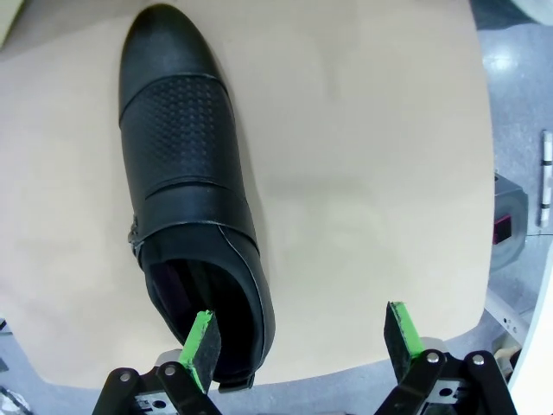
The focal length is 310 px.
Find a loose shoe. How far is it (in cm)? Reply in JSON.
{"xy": [190, 200], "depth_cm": 15.9}
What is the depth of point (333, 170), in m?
0.244
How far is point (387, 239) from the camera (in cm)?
26.3
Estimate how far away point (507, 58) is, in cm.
99.4
